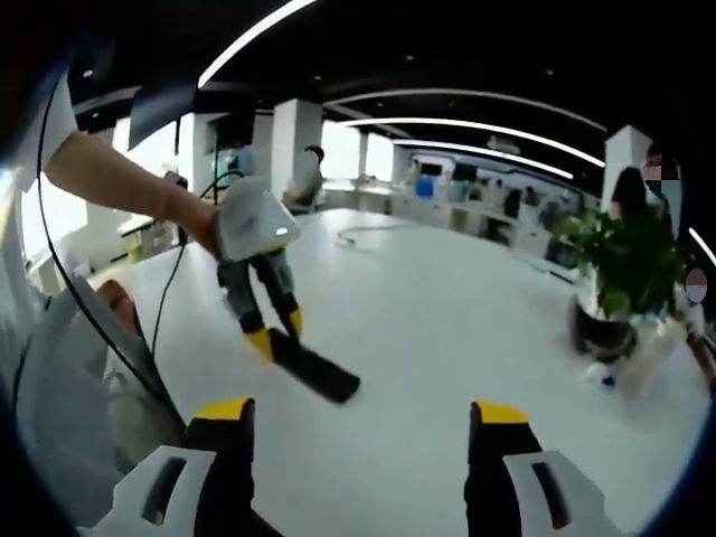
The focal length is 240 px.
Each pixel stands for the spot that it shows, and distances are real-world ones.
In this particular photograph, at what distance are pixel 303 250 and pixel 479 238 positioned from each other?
0.766 meters

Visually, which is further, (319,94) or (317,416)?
(319,94)

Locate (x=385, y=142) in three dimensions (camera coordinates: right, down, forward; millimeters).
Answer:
(565, -3144, 4432)

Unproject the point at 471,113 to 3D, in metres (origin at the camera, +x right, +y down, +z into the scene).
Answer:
(1.867, -2.900, 2.824)

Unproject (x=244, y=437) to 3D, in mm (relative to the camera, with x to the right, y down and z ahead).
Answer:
(-43, 57, 69)

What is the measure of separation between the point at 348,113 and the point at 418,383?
490.5cm

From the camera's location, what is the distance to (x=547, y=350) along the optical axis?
0.300 meters

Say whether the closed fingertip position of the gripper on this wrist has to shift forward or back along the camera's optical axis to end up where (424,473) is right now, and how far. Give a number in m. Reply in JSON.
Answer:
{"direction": "forward", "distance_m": 0.028}

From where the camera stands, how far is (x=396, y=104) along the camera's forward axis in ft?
10.343

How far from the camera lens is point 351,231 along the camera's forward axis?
2.834ft

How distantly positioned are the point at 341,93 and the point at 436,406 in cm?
401.6

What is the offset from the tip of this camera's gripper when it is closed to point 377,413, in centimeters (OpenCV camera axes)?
(0.7, 7.3, 9.1)

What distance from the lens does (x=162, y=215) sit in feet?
0.617

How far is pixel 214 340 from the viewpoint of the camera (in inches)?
11.30

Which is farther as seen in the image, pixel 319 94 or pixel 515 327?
pixel 319 94

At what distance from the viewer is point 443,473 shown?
15.3 cm

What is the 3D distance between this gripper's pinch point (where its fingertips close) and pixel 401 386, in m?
0.142

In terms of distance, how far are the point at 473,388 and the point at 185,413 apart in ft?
1.093

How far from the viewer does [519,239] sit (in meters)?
2.052

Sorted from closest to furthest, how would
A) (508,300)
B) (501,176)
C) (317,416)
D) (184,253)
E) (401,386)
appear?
(317,416) < (401,386) < (508,300) < (184,253) < (501,176)

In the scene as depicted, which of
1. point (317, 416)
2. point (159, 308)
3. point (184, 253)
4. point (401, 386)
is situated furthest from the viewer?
point (184, 253)

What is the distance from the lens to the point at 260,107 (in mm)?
2787

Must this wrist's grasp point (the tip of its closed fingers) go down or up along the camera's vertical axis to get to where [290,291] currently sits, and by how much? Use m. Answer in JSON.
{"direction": "up", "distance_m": 0.050}

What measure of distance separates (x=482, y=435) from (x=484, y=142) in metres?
5.417

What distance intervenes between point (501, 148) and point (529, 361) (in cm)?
516.5

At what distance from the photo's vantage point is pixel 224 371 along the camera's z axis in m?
0.242

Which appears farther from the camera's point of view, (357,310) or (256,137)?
(256,137)
